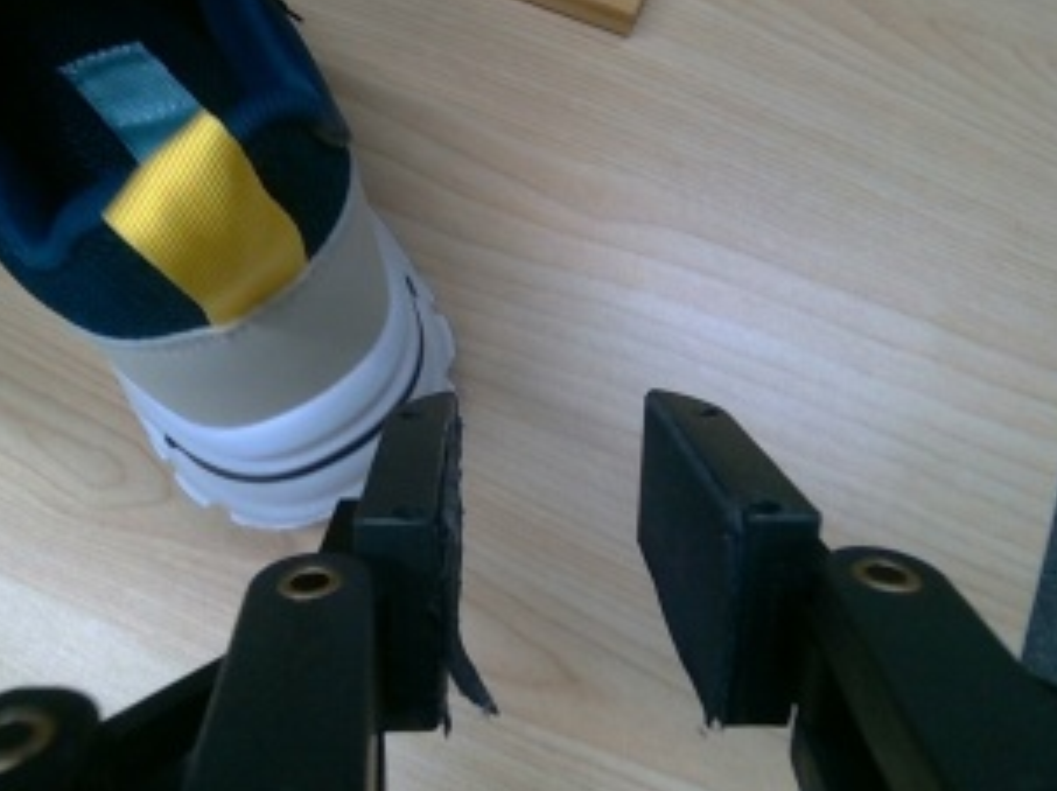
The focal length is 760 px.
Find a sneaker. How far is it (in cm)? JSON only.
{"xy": [127, 113], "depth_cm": 16.7}
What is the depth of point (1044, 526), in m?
0.20
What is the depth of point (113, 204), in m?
0.10
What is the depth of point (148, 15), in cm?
17.8
